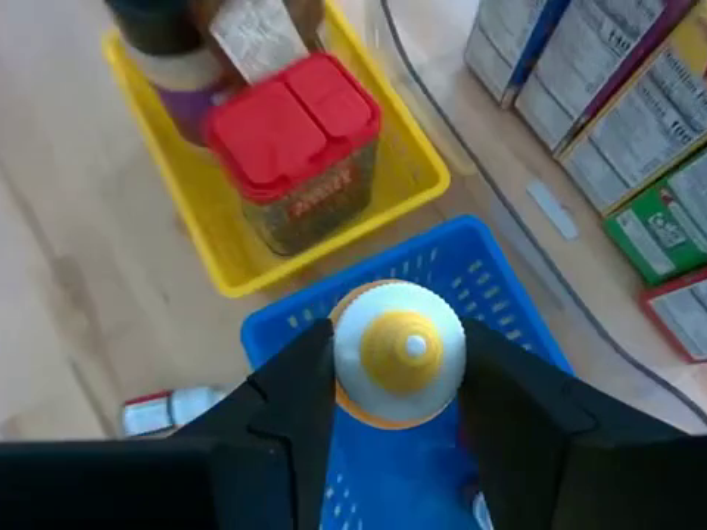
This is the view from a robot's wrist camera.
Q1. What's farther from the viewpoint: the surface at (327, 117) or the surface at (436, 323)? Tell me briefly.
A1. That's the surface at (327, 117).

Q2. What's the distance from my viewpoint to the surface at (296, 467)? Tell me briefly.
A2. 66 millimetres or so.

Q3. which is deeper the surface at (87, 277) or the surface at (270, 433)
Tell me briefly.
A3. My answer is the surface at (87, 277).

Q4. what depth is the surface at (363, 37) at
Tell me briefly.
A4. Depth: 303 millimetres.

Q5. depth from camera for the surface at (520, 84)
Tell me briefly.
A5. Looks like 263 millimetres.

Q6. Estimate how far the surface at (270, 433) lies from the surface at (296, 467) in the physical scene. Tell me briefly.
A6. I'd say 9 millimetres.

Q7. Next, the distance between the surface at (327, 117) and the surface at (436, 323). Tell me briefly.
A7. Roughly 124 millimetres.

